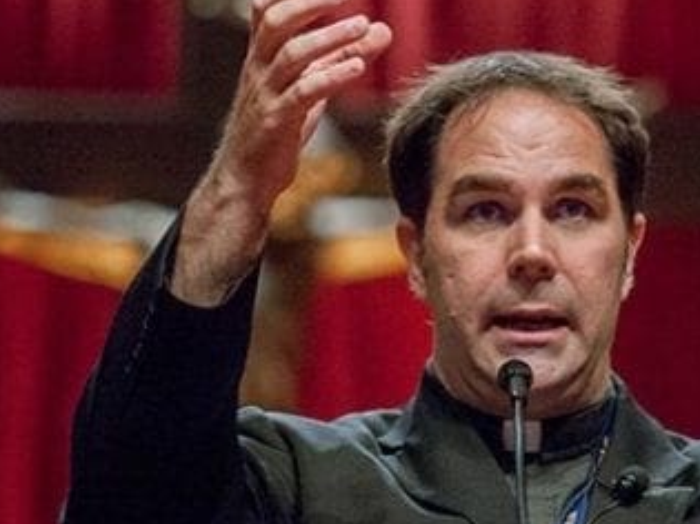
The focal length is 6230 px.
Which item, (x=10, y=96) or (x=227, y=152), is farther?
(x=10, y=96)

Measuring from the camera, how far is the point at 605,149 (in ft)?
16.2

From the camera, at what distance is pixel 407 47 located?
10.2m

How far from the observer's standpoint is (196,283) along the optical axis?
4608 mm

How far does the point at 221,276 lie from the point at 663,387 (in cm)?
576

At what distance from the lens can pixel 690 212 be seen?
10275mm

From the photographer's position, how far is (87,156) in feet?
32.7

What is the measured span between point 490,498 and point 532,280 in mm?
176

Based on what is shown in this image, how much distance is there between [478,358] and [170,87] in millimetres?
5598

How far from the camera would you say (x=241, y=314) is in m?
4.62

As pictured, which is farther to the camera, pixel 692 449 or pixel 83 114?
pixel 83 114

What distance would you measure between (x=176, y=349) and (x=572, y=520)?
0.38m

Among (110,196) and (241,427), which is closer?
(241,427)

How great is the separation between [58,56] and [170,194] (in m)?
0.52

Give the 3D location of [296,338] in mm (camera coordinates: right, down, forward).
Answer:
(-80, 115, 9338)

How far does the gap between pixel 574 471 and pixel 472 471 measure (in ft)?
0.40

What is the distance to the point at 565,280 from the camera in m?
4.73

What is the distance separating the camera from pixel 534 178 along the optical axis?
15.9 feet

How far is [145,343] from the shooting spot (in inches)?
181

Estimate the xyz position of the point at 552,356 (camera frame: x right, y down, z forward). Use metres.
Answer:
(0.15, 0.07, 4.77)

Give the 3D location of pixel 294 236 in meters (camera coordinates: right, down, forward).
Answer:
(-0.08, -0.04, 9.26)
